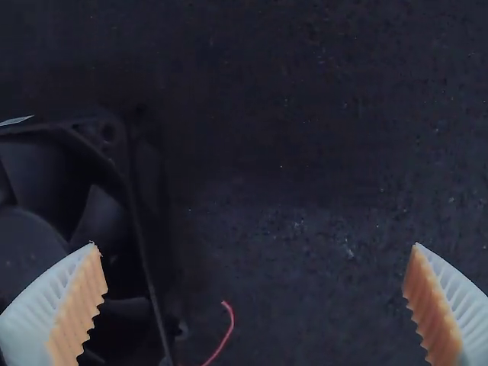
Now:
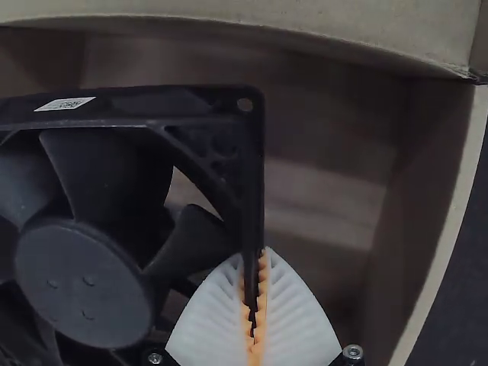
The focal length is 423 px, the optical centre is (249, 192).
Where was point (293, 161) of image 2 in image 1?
out of view
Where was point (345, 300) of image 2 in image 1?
out of view
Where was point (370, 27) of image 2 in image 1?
out of view
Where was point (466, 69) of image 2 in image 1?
out of view
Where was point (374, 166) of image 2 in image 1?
out of view
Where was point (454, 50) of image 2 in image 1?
out of view
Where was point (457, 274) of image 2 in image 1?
out of view
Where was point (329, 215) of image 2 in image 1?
out of view
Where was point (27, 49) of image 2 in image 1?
out of view
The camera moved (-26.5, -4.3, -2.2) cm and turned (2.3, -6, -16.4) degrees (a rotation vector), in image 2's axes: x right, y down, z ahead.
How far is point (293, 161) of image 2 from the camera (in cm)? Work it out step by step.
In image 1: out of view, so can't triangulate
Depth by eye ≈ 19.8 cm
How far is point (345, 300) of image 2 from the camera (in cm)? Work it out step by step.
In image 1: out of view, so can't triangulate
Depth by eye ≈ 20.8 cm
